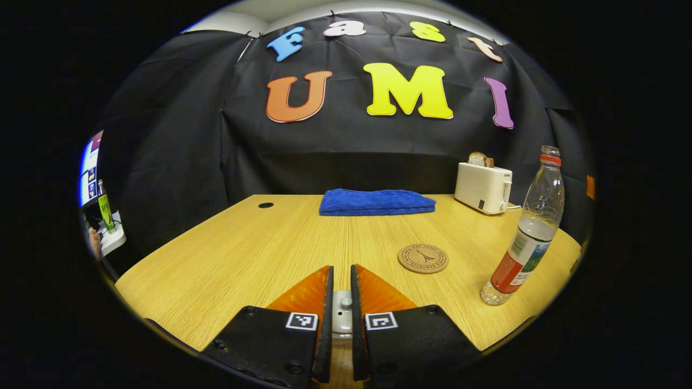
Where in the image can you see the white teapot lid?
(341, 313)

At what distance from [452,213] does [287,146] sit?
2.094 feet

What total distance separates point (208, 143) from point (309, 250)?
737 millimetres

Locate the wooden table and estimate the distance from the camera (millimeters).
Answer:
(227, 254), 251 millimeters

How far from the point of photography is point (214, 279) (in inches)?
7.03

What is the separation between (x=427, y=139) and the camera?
1.790ft

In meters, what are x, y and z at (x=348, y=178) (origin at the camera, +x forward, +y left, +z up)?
(0.636, -0.015, 0.083)

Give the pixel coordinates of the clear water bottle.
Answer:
[527, 237]

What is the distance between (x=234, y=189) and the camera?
0.703 meters

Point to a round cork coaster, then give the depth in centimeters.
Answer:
(423, 258), 25.0 centimeters

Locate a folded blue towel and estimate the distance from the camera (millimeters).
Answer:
(377, 202), 476 millimeters

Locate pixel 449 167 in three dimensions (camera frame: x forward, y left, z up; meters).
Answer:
(0.562, -0.397, 0.134)

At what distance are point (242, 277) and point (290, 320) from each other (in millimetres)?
202

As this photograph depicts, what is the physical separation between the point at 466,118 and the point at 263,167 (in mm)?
868

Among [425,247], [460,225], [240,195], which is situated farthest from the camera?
[240,195]

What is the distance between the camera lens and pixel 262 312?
0.062 meters

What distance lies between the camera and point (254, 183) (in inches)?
27.42

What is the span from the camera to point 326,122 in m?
0.598

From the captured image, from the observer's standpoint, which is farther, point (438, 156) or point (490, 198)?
point (438, 156)

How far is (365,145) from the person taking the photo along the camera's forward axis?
59.1 centimetres

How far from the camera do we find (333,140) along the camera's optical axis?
1.986ft

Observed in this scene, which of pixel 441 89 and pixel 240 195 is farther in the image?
pixel 240 195

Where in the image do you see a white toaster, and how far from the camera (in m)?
[482, 188], 0.393 m
